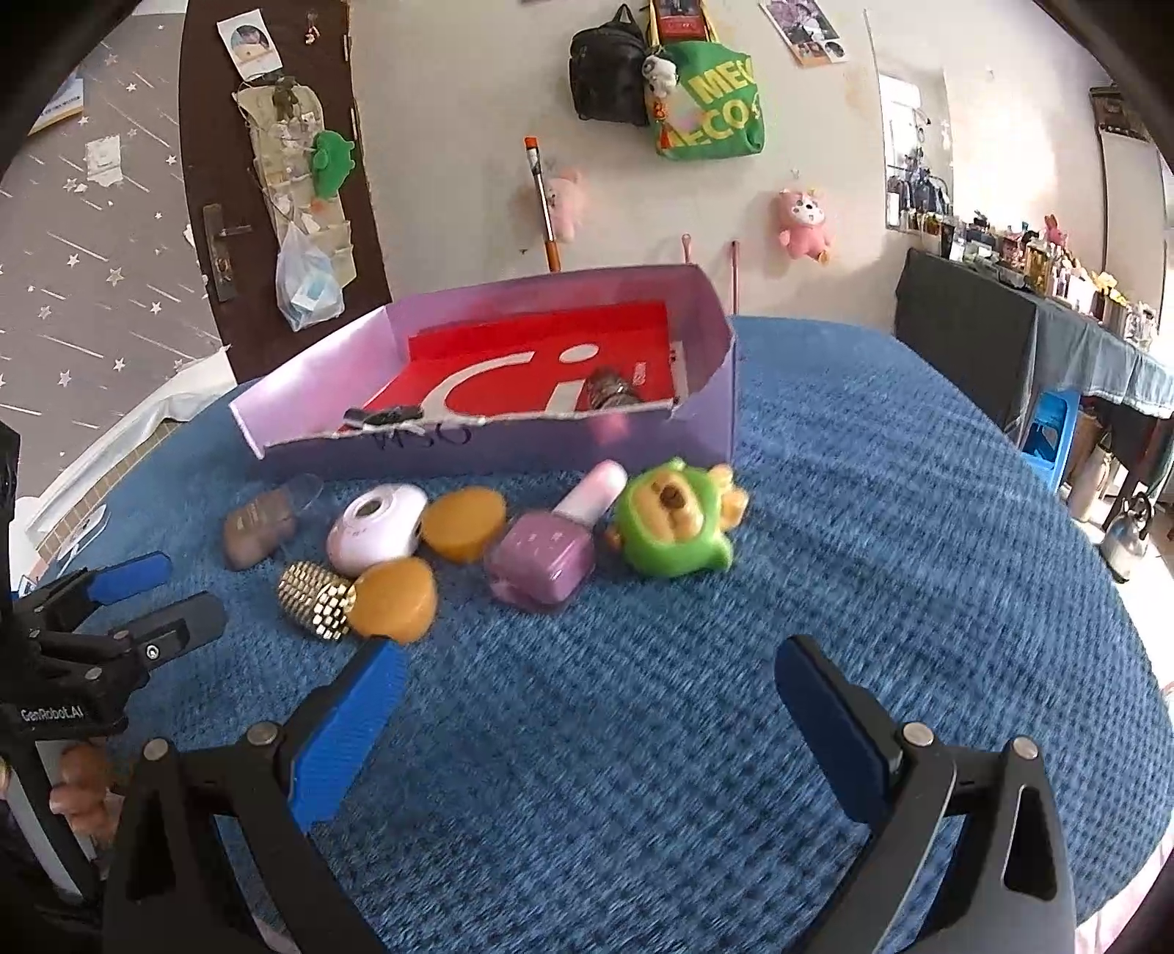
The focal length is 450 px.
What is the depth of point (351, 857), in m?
0.090
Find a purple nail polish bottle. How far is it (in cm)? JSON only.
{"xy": [544, 558], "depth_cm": 15.9}
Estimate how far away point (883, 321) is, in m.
1.230
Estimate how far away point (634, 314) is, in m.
0.372
